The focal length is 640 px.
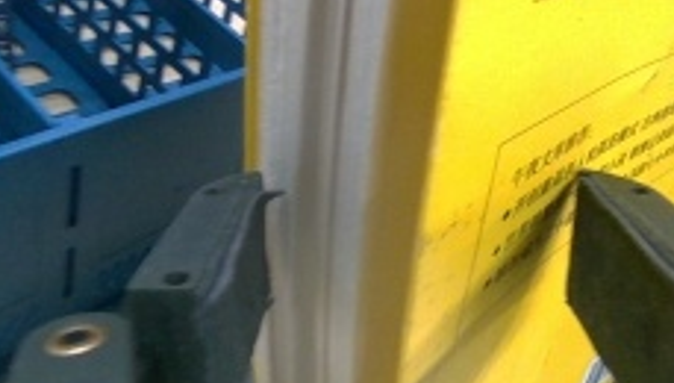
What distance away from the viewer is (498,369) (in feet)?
0.40

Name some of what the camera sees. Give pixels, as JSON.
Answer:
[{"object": "yellow book", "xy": [619, 48]}]

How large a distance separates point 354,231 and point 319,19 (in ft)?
0.10

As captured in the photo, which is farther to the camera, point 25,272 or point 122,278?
point 122,278

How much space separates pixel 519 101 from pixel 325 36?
0.03 metres

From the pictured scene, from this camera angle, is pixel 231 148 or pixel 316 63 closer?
pixel 316 63

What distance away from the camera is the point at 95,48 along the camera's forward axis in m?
0.30

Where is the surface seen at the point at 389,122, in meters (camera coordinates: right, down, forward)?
(0.007, -0.009, 0.087)

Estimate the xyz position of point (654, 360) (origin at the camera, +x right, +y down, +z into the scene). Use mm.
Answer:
(38, 20, 75)

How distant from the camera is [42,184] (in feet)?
0.57

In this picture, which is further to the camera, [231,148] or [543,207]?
[231,148]

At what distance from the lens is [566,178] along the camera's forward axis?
0.328 ft

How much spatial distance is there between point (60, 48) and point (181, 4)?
4.15 inches

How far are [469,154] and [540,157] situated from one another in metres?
0.01

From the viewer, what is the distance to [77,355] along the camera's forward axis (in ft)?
0.21

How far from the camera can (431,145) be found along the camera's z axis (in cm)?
8.4

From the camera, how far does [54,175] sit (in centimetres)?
17.4

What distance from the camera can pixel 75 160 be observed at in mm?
177
